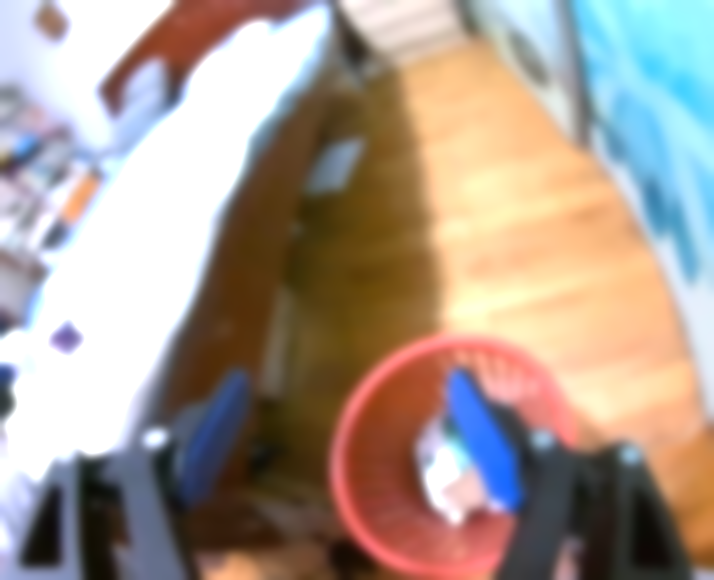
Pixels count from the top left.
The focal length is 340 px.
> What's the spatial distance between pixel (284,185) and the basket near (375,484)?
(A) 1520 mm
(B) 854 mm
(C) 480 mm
(C) 480 mm
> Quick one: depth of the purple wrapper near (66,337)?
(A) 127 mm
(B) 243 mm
(B) 243 mm
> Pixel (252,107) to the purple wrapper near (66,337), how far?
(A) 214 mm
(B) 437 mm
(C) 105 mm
(B) 437 mm
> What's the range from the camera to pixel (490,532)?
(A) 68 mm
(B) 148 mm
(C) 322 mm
(C) 322 mm
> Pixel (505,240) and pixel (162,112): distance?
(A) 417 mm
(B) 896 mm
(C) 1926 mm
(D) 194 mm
(C) 1926 mm
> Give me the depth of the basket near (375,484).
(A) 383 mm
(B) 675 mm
(A) 383 mm
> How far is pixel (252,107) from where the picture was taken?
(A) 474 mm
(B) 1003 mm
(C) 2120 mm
(A) 474 mm
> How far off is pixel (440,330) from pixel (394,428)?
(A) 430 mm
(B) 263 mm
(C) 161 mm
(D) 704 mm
(B) 263 mm
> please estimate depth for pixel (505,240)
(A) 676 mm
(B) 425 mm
(A) 676 mm
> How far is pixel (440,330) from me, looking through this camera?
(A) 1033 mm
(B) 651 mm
(B) 651 mm
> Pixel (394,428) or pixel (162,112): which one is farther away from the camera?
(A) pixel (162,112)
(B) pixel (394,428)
(A) pixel (162,112)
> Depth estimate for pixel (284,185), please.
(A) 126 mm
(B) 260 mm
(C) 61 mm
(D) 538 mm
(D) 538 mm
